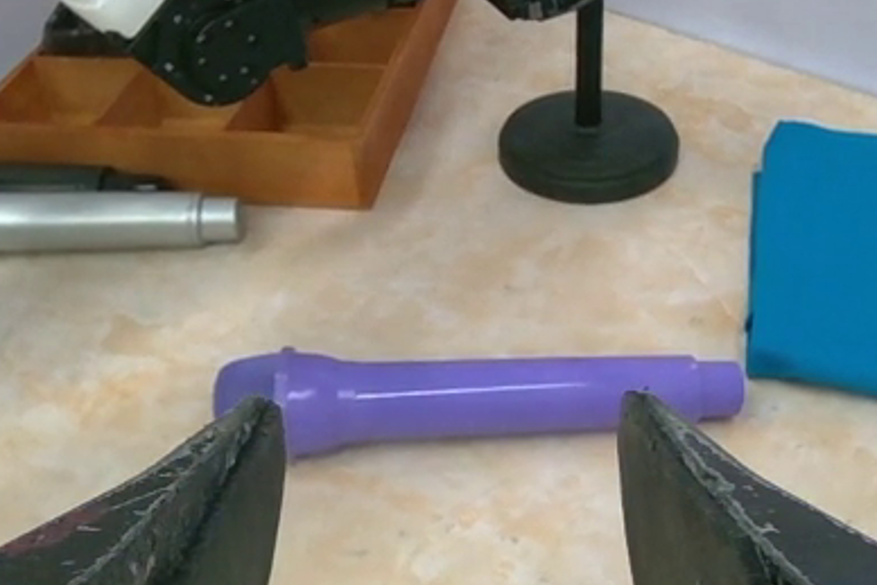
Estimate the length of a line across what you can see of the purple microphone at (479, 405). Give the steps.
Physical size ≈ 23.0 cm
Opposite edges: (215, 401), (740, 410)
Apparent size = √((740 - 215)² + (410 - 401)²) = 525 px
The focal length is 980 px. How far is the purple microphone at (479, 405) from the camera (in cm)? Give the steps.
Distance from the camera = focal length × physical size / apparent size = 980 × 23.0 / 525 = 42.9 cm
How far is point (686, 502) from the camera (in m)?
0.10
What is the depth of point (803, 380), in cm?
45.4
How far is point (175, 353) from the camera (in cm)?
50.2
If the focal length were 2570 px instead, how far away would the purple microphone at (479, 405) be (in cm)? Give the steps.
Distance from the camera = focal length × physical size / apparent size = 2570 × 23.0 / 525 = 112.6 cm
